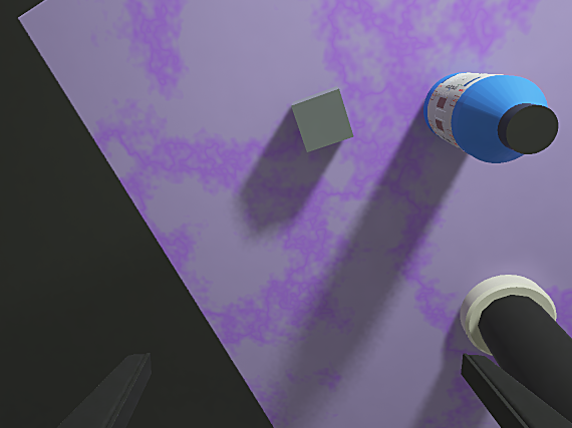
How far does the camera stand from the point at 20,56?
3.234 feet

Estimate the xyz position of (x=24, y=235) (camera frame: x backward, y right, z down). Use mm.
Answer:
(-1148, -718, 57)

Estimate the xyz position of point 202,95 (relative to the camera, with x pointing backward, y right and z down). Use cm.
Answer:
(-40.2, -8.1, -11.4)

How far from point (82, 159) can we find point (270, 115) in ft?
2.725

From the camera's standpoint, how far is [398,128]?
0.400 m

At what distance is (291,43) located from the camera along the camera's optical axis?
380 millimetres

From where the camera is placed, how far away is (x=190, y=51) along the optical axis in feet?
1.275

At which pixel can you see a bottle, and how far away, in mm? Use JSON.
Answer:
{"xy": [491, 115], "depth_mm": 276}

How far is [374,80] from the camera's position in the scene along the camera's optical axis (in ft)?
1.269

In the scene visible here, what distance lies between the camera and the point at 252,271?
462 mm

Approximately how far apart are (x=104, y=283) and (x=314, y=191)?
95.4 cm

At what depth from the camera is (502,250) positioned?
0.435m

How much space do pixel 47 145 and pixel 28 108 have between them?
0.098m

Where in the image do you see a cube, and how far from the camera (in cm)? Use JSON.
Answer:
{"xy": [322, 119], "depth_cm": 36.0}

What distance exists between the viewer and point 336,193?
42.6cm

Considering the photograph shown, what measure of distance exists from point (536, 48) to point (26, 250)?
1.256m
